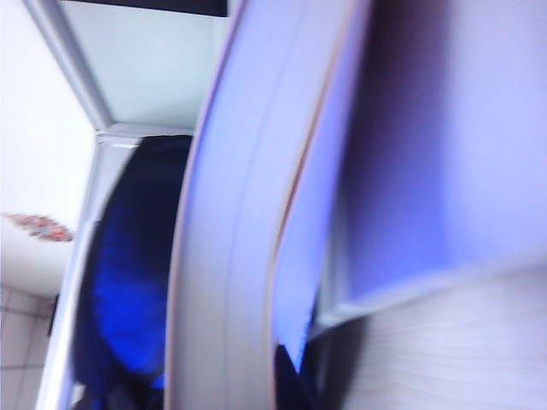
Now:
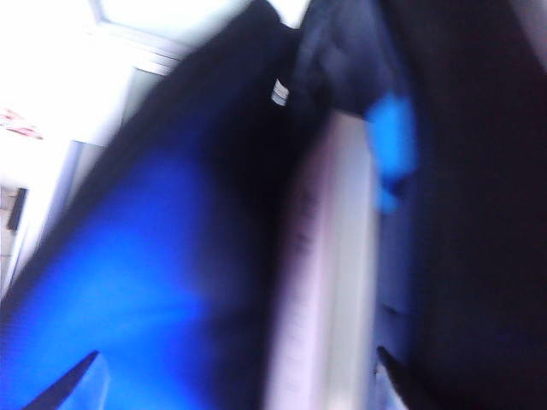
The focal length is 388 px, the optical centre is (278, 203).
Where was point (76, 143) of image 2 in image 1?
hidden
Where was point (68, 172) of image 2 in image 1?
hidden
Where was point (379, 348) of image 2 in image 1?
on the gripper
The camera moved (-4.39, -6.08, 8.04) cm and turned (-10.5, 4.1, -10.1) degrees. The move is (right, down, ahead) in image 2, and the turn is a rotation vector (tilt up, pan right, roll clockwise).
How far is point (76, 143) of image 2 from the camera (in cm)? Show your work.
Same point in image 1: hidden, so can't triangulate
Depth ≈ 71.3 cm
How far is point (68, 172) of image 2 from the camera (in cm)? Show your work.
Same point in image 1: hidden, so can't triangulate
Depth ≈ 70.0 cm
